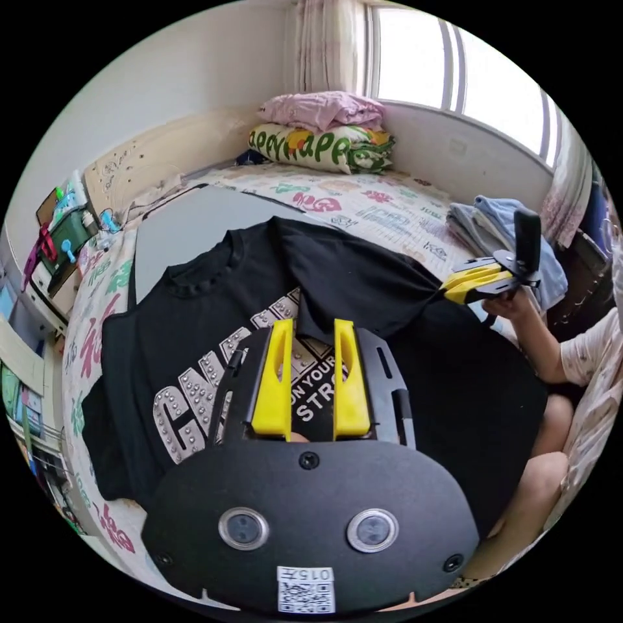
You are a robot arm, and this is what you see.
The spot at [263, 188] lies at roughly 695 mm from the camera.
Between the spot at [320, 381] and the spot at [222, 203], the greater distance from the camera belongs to the spot at [222, 203].
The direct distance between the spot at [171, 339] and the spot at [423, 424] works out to 395 mm.
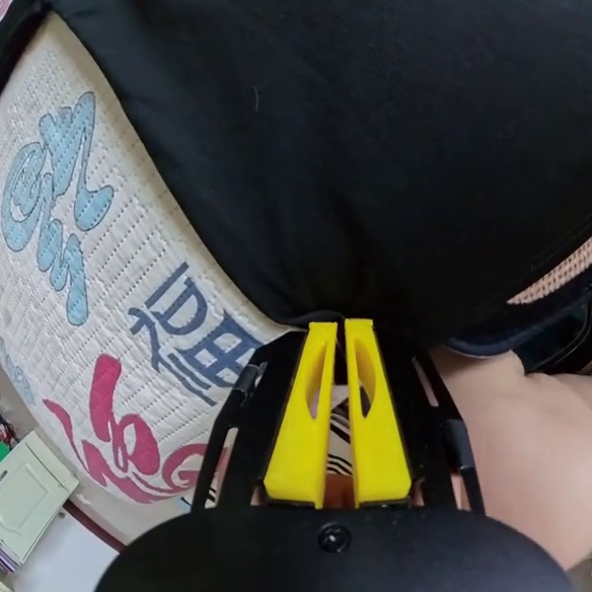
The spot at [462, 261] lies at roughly 137 mm from the camera.
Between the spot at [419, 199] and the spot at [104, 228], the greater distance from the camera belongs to the spot at [104, 228].
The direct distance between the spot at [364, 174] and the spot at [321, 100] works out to 47 mm.
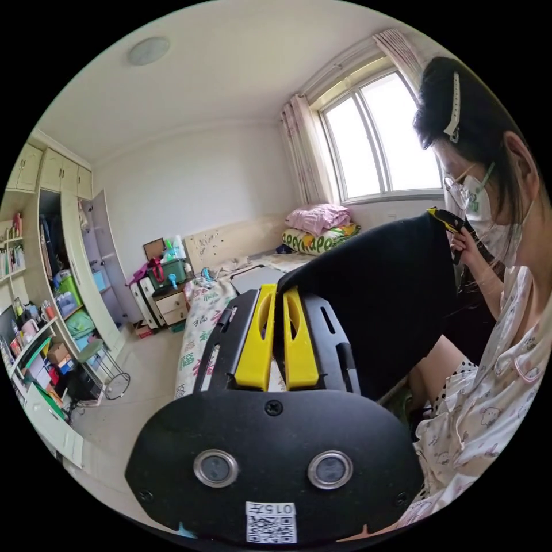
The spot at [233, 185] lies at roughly 2362 mm from the camera.
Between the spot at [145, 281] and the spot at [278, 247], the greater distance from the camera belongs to the spot at [278, 247].
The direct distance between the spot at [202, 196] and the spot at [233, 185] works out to 539 mm.
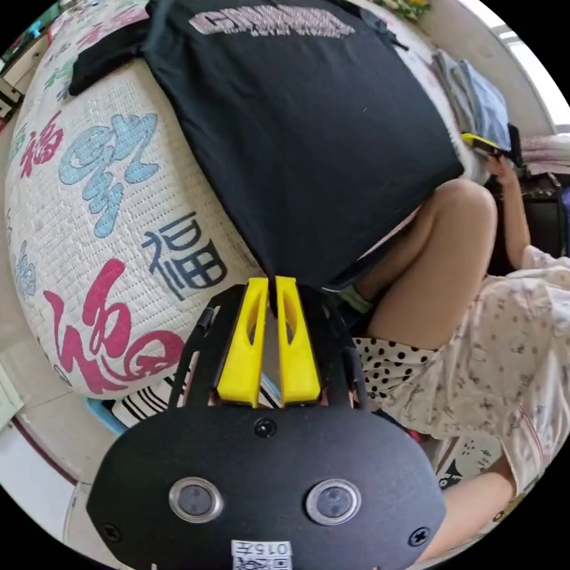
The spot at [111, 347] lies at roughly 180 mm from the camera.
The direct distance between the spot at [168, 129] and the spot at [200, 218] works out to 142 mm.
